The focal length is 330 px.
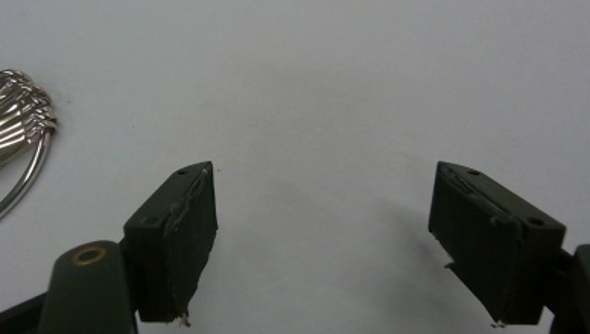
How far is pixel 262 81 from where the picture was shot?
0.486ft

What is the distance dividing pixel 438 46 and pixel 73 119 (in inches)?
6.61

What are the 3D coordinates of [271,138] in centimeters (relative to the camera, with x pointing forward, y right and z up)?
(13.4, -1.0, 1.1)

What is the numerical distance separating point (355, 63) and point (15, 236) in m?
0.151

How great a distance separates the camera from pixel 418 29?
0.161m

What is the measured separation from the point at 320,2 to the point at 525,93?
0.107 m

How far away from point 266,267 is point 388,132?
0.071 m

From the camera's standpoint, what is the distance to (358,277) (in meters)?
0.108

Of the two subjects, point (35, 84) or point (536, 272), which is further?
point (35, 84)

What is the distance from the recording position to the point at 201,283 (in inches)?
4.27

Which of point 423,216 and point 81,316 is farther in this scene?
point 423,216

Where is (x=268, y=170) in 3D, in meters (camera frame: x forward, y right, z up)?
(0.127, -0.010, -0.001)

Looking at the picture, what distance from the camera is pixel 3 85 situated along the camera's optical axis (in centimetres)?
13.9

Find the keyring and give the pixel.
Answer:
(6,146)

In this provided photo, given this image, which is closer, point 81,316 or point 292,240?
point 81,316

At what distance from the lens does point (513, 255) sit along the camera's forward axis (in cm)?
6.5

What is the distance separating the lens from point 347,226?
11.6 centimetres

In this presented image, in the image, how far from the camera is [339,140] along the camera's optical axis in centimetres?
13.2
